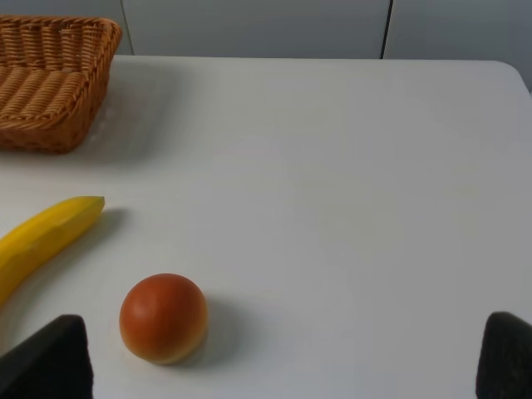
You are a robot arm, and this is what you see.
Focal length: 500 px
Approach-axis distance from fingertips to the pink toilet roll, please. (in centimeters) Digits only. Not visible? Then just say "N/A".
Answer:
N/A
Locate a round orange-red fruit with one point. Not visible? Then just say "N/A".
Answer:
(164, 317)
